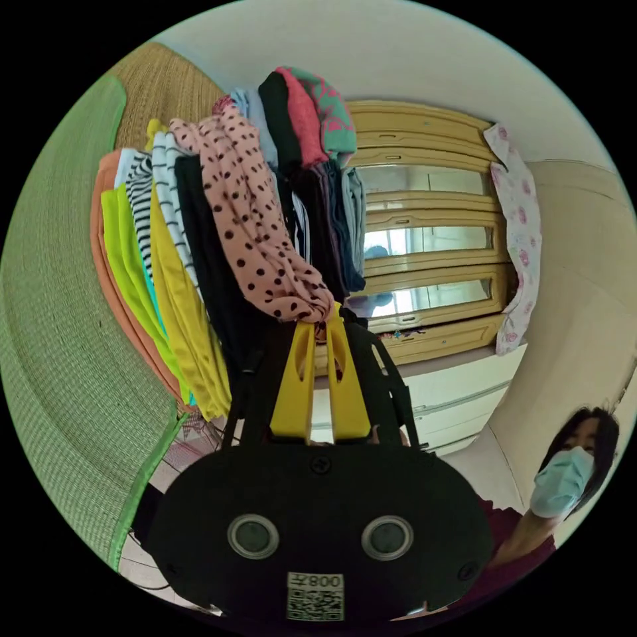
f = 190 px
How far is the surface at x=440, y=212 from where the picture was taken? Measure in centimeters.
85.3
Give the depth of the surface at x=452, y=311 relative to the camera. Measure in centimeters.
110.7
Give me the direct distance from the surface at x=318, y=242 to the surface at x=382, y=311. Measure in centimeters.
81.2
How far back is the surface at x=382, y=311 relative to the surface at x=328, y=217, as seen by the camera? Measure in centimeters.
71.4
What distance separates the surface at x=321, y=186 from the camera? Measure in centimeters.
44.2
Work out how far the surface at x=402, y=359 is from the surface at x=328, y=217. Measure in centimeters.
120.7
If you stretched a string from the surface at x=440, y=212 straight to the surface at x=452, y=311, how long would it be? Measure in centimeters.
65.9
